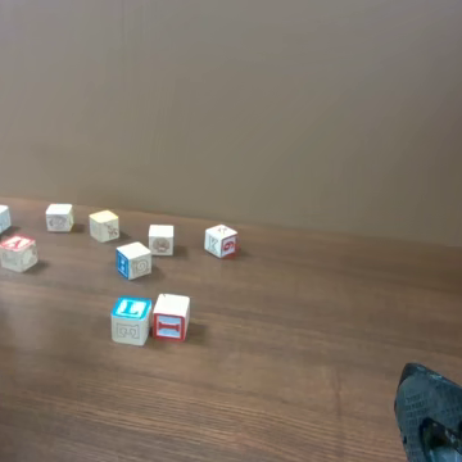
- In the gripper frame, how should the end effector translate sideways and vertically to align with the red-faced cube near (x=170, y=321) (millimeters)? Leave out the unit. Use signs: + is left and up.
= 25, -161
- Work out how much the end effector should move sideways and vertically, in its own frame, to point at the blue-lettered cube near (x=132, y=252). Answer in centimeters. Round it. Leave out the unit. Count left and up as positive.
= 7, -15
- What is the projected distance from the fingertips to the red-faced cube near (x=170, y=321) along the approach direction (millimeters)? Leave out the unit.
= 238
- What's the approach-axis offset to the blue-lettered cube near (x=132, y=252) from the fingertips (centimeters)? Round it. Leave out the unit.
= 35
